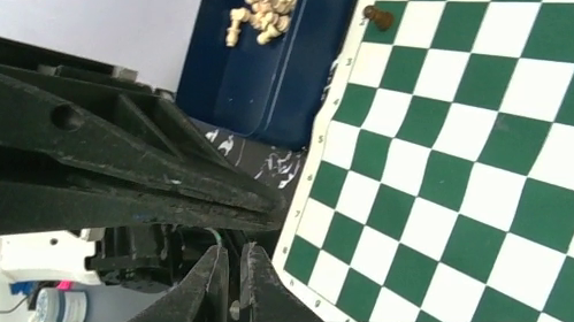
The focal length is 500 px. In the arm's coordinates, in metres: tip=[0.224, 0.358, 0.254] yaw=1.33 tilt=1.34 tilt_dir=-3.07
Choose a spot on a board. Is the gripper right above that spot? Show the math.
Board: at (527, 151)
Where the gripper would land: (559, 300)
Gap right in the picture ≈ 0.000 m
Gap up in the picture ≈ 0.094 m
Picture right, in the arm's axes = (cos(yaw), sin(yaw)) = (cos(1.33), sin(1.33)) = (0.238, 0.971)
Picture up, in the arm's axes = (-sin(yaw), cos(yaw)) = (-0.971, 0.238)
Move = gap right × picture right + gap up × picture up = 0.000 × (0.238, 0.971) + 0.094 × (-0.971, 0.238) = (-0.091, 0.022) m
New position = tip + move = (0.224, 0.358) + (-0.091, 0.022) = (0.133, 0.380) m
Distance to move = √((-0.091)² + 0.022²) = 0.094 m
Lined up (within 0.02 m)? 0.094 ≥ 0.02, so no
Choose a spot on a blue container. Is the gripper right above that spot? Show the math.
Blue container: at (252, 85)
Where the gripper would land: (559, 300)
Gap right in the picture ≈ -0.273 m
Gap up in the picture ≈ 0.264 m
Picture right, in the arm's axes = (cos(yaw), sin(yaw)) = (cos(1.33), sin(1.33)) = (0.238, 0.971)
Picture up, in the arm's axes = (-sin(yaw), cos(yaw)) = (-0.971, 0.238)
Move = gap right × picture right + gap up × picture up = -0.273 × (0.238, 0.971) + 0.264 × (-0.971, 0.238) = (-0.321, -0.202) m
New position = tip + move = (0.224, 0.358) + (-0.321, -0.202) = (-0.097, 0.156) m
Distance to move = √((-0.321)² + (-0.202)²) = 0.379 m
Lined up (within 0.02 m)? 0.379 ≥ 0.02, so no
